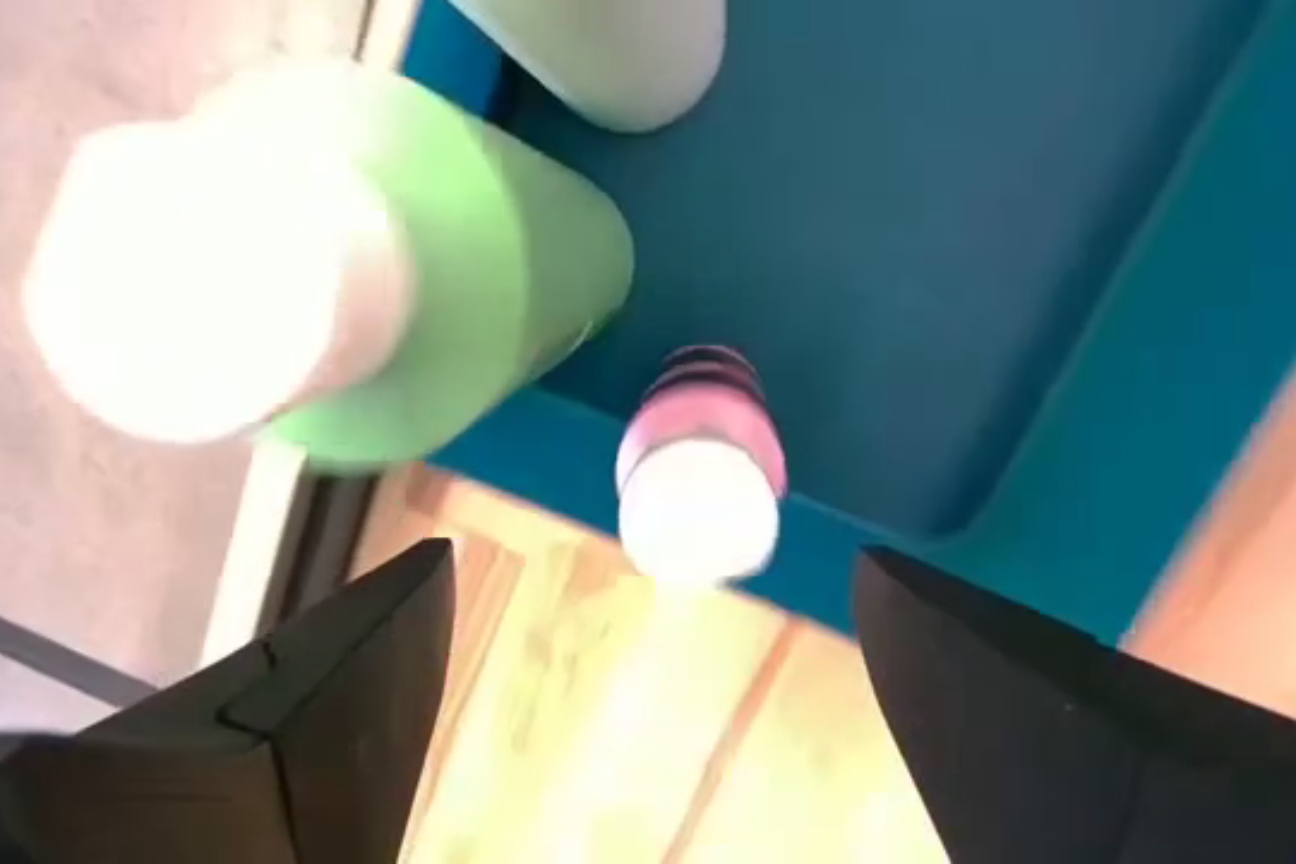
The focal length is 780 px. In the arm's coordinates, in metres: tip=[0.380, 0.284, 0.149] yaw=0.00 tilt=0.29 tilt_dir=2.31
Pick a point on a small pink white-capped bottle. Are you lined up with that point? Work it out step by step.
Small pink white-capped bottle: at (699, 459)
Going straight down, the gripper lands at: (672, 534)
Error right in the image ≈ 0.004 m
Error up in the image ≈ 0.013 m
Image right, in the arm's axes = (cos(yaw), sin(yaw)) = (cos(0.00), sin(0.00)) = (1.000, 0.000)
Image up, in the arm's axes = (-sin(yaw), cos(yaw)) = (0.000, 1.000)
Move = error right × image right + error up × image up = 0.004 × (1.000, 0.000) + 0.013 × (0.000, 1.000) = (0.004, 0.013) m
New position = tip + move = (0.380, 0.284) + (0.004, 0.013) = (0.384, 0.297) m
Length of the move = √(0.004² + 0.013²) = 0.014 m
Lined up (within 0.02 m)? 0.014 < 0.02, so yes
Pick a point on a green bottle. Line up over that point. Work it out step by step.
Green bottle: at (325, 262)
Going straight down, the gripper lands at: (672, 534)
Error right in the image ≈ -0.024 m
Error up in the image ≈ 0.040 m
Image right, in the arm's axes = (cos(yaw), sin(yaw)) = (cos(0.00), sin(0.00)) = (1.000, 0.000)
Image up, in the arm's axes = (-sin(yaw), cos(yaw)) = (0.000, 1.000)
Move = error right × image right + error up × image up = -0.024 × (1.000, 0.000) + 0.040 × (0.000, 1.000) = (-0.024, 0.040) m
New position = tip + move = (0.380, 0.284) + (-0.024, 0.040) = (0.356, 0.324) m
Length of the move = √((-0.024)² + 0.040²) = 0.047 m
Already lined up (within 0.02 m)? 0.047 ≥ 0.02, so no
